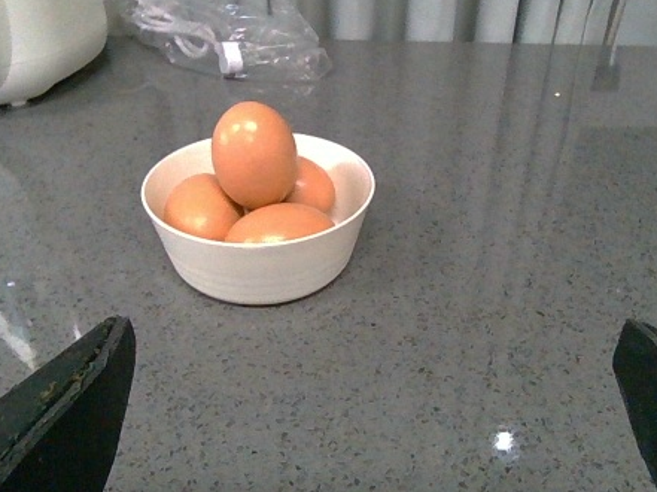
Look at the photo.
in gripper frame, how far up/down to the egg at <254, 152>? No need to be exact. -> Down: 5 cm
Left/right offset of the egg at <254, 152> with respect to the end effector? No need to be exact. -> Left: 4 cm
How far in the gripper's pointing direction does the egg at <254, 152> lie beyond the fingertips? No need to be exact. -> 18 cm
